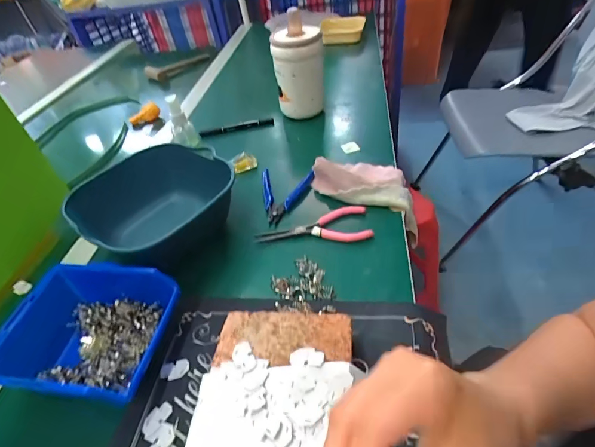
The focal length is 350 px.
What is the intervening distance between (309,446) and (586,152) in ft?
3.661

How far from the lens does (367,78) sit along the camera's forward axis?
0.996m

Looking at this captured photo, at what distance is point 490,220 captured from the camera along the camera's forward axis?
1.149 meters

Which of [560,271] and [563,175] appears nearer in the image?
[563,175]

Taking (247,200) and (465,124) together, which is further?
(465,124)

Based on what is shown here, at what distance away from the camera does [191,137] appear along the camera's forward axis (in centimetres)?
55.5

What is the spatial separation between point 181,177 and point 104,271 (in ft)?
0.638

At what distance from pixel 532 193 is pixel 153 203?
1089 mm

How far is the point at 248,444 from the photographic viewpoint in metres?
0.238

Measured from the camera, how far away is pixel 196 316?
37.1 cm

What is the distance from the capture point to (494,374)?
242mm

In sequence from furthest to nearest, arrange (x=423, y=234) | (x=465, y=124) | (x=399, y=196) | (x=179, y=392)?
(x=465, y=124) → (x=423, y=234) → (x=399, y=196) → (x=179, y=392)

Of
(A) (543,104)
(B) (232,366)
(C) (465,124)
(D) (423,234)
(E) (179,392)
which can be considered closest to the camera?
(B) (232,366)

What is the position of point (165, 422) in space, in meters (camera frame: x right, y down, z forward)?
(-0.110, 0.167, 0.296)

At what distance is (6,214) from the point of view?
0.714 m

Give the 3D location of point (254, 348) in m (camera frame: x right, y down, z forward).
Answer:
(-0.035, 0.102, 0.289)

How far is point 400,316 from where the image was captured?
345 mm

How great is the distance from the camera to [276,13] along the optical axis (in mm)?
1636

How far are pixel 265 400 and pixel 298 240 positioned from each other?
0.209m

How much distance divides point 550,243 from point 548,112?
443 mm

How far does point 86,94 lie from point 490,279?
1.861m

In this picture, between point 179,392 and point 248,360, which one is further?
point 179,392

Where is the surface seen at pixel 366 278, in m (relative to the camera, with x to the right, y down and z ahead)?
(0.075, 0.059, 0.384)
